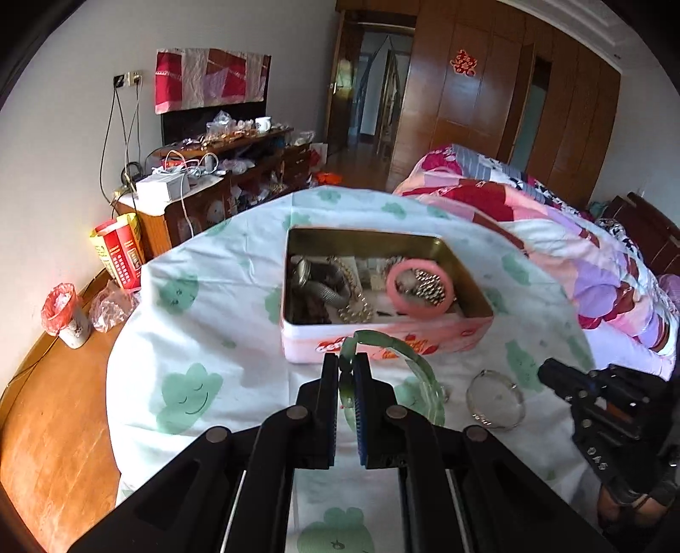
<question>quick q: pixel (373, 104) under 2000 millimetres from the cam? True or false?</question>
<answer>false</answer>
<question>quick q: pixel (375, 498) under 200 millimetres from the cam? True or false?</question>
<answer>true</answer>
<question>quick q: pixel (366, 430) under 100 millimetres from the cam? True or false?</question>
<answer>true</answer>
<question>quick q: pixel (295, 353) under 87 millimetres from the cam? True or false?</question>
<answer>false</answer>
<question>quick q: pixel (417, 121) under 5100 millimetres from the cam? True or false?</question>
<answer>true</answer>
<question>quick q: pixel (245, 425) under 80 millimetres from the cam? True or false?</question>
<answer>false</answer>
